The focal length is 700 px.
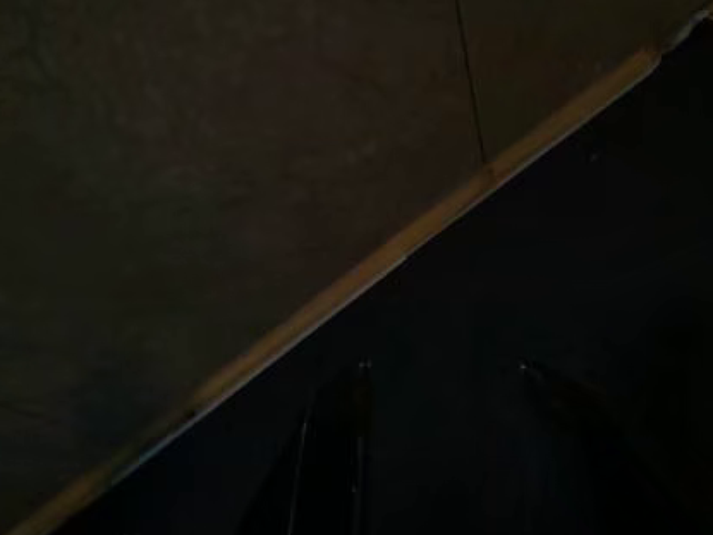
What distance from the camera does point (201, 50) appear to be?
1.556ft

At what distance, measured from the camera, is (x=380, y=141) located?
0.655 metres

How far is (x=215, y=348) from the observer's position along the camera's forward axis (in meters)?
0.755

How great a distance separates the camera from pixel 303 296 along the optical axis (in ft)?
2.573

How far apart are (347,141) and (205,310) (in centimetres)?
21.8

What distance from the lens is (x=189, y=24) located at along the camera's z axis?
456mm

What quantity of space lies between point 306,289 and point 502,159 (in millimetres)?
274

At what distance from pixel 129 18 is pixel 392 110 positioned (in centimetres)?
26.2

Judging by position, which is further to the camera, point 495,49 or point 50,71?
point 495,49

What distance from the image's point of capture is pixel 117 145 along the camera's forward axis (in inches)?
19.25

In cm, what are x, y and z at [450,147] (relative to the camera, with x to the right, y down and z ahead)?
(9.9, -12.6, 73.1)

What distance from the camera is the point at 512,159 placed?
2.686 feet

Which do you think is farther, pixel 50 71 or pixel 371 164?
pixel 371 164

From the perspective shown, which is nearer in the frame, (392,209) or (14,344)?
(14,344)

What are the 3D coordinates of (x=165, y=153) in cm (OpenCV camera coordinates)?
(-13.9, -8.3, 51.9)

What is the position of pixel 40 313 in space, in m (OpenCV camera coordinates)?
(-0.250, 0.037, 0.563)

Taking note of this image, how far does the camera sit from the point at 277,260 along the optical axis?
27.66 inches

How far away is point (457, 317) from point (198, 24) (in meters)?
0.415

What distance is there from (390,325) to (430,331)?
0.044m

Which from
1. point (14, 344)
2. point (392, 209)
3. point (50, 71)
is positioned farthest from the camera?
point (392, 209)

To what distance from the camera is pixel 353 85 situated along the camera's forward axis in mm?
577

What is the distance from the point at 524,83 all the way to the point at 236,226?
0.336 m

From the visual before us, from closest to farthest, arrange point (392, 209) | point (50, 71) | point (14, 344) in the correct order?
point (50, 71), point (14, 344), point (392, 209)
